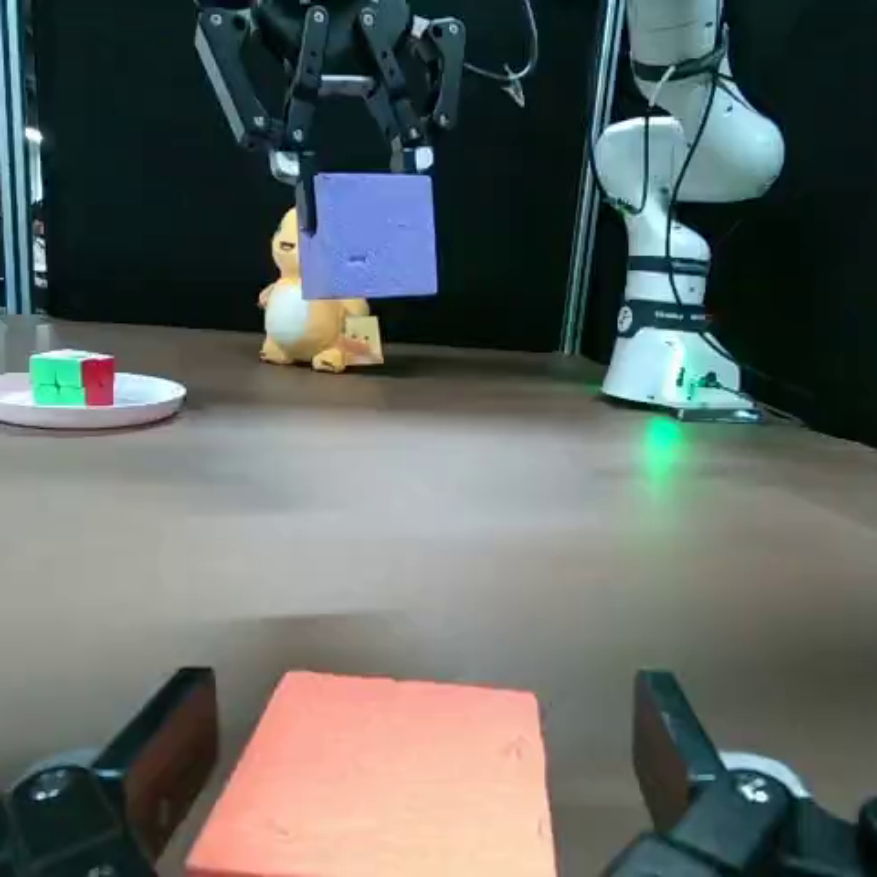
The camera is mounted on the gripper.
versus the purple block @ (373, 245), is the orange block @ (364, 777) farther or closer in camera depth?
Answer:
closer
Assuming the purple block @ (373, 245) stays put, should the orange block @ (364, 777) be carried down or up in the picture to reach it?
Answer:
up
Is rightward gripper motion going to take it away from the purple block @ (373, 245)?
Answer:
yes
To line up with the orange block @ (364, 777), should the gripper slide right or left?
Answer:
left
